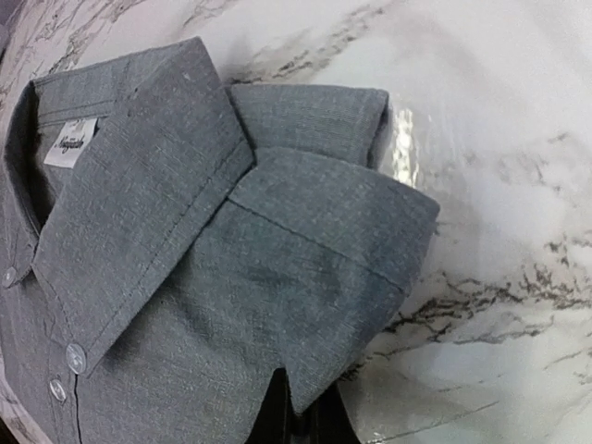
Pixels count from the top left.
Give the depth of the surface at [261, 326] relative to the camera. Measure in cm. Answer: Roughly 9.2 cm from the viewpoint.
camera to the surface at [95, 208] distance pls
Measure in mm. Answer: 99 mm.
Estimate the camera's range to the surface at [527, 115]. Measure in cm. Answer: The camera is 7.5 cm from the surface at [527, 115].
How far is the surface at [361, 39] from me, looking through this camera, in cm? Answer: That's 9.7 cm.
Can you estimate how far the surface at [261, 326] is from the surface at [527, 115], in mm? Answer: Roughly 105 mm.
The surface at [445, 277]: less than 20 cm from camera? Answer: yep
